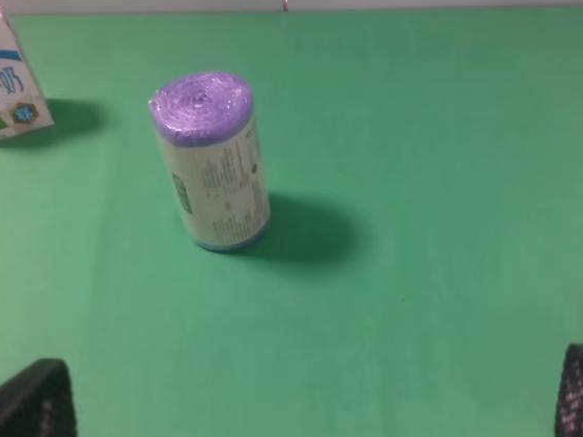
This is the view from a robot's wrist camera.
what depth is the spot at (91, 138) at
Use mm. 554mm
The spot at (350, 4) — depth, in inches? 25.4in
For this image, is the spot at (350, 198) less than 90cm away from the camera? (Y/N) Y
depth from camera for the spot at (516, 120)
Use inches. 21.1in
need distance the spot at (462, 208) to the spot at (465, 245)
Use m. 0.035m
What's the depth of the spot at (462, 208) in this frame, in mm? 478mm
